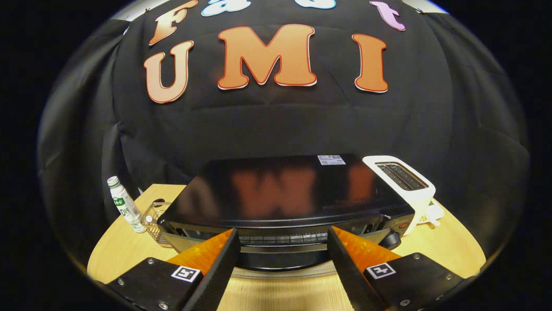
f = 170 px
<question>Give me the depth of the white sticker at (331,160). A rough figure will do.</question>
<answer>about 30 cm</answer>
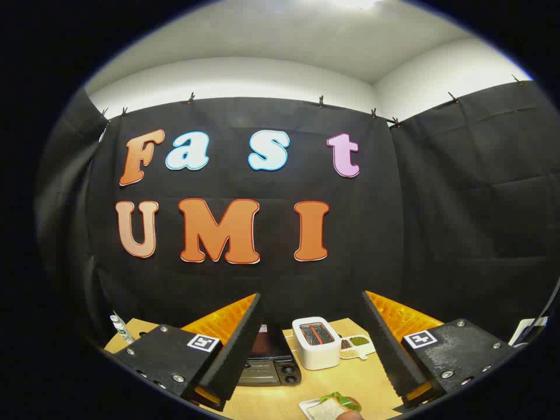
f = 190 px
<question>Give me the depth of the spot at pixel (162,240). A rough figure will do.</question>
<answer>about 72 cm</answer>
